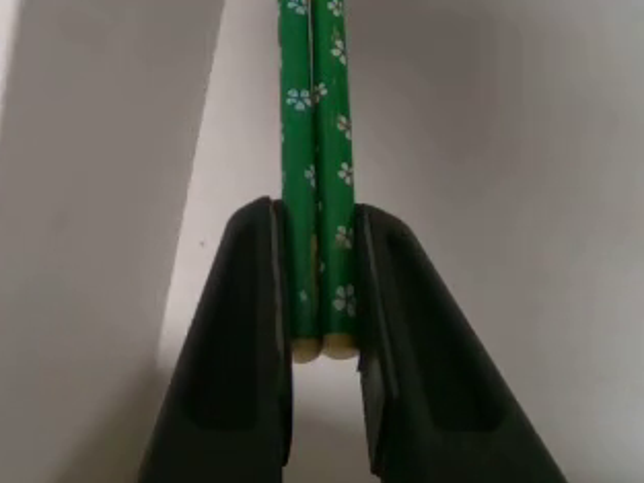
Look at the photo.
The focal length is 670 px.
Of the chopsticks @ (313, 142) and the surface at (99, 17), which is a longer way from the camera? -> The surface at (99, 17).
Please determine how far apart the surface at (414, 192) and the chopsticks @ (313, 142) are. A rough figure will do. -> 15 cm.
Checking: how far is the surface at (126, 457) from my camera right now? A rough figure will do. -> 30 cm.
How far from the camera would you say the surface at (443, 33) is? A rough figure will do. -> 28 cm.
